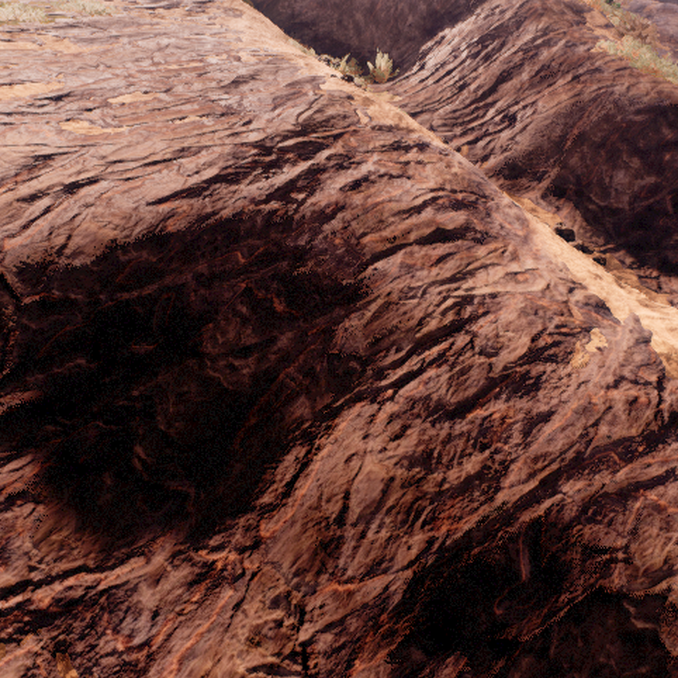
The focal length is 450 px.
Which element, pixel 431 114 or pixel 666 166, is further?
pixel 431 114

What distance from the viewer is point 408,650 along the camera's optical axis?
2.73 metres

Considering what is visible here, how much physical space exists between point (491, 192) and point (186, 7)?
7443 millimetres

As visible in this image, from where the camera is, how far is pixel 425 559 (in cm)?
282

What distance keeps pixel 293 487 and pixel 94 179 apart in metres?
3.20

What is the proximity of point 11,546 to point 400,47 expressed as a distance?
11553mm

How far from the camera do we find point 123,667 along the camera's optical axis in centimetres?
285

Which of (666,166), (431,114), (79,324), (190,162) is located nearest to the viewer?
(79,324)

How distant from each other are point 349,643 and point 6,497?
7.89ft

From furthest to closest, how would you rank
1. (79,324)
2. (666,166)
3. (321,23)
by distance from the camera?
1. (321,23)
2. (666,166)
3. (79,324)

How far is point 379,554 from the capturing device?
2912mm

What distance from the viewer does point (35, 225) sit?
12.3 feet

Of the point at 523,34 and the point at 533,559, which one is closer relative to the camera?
the point at 533,559

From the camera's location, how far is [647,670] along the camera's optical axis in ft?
8.16

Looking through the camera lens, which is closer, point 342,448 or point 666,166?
point 342,448

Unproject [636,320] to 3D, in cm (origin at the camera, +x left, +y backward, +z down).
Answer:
(-237, -346, -16)

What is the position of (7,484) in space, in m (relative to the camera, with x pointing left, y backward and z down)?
(2.19, -3.18, 0.95)

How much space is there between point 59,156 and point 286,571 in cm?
409

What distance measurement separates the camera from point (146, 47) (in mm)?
6220

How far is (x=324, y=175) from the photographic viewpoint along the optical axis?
13.4ft

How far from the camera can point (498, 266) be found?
12.0 feet

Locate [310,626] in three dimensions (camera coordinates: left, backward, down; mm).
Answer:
(165, -2869, 1724)

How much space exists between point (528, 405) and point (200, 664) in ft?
8.37
